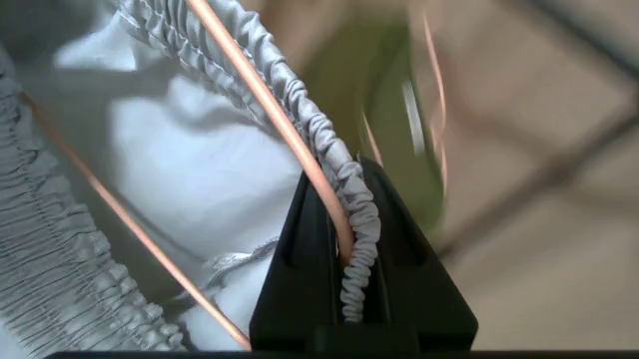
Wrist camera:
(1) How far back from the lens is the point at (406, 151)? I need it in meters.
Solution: 0.347 meters
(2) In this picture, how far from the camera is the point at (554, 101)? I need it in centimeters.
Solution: 48.7 centimeters
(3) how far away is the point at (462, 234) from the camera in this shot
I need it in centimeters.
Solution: 65.9 centimeters
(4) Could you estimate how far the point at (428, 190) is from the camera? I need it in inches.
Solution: 12.4 inches
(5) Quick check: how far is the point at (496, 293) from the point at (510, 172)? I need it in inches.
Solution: 11.2 inches
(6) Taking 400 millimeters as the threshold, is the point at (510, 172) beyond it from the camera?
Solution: Yes
